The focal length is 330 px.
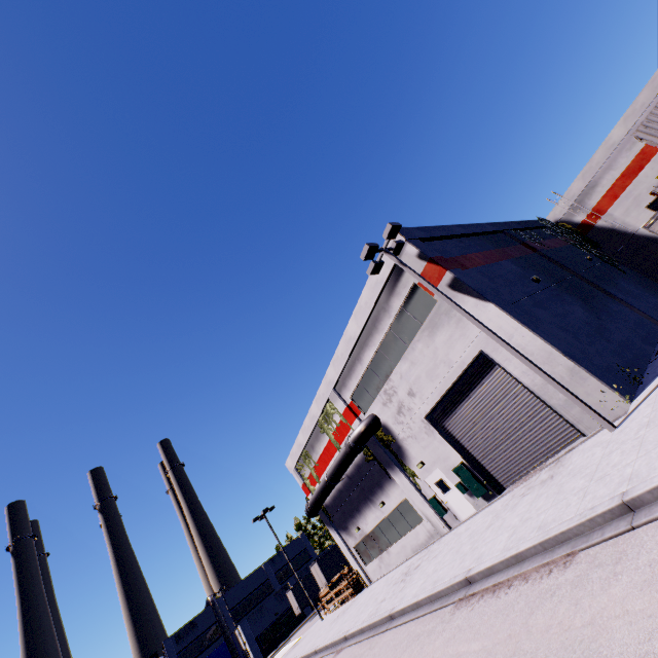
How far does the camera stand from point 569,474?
9.30 metres

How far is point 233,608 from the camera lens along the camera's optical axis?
51125mm

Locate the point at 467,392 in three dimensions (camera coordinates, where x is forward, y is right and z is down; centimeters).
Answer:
(1505, 632, 289)

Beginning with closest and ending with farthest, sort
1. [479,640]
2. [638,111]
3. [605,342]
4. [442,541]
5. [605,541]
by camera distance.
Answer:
[605,541]
[479,640]
[605,342]
[442,541]
[638,111]

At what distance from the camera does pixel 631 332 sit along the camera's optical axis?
51.0 ft

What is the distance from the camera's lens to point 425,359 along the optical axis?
1599 centimetres

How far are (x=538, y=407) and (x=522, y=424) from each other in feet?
3.42

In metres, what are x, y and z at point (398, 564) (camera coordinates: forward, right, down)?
(21.05, 4.44, 15.09)

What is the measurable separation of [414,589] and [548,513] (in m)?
6.80

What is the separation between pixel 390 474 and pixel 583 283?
1596 centimetres

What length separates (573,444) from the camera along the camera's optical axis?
39.7 feet

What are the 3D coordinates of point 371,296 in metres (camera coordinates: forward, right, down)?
(17.28, 2.24, -1.70)

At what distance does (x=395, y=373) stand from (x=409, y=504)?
8165mm

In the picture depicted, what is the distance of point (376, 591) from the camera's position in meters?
18.3

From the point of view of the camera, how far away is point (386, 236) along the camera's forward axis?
1343cm

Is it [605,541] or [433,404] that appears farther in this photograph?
[433,404]

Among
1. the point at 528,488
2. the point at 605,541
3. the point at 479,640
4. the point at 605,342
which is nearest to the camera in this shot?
the point at 605,541

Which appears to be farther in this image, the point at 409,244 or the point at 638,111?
the point at 638,111

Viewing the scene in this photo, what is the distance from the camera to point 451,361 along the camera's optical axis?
14930 millimetres

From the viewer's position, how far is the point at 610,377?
11148 millimetres

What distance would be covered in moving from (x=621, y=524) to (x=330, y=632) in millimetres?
19929

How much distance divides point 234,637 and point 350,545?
133 ft

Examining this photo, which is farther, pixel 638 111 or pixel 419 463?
pixel 638 111
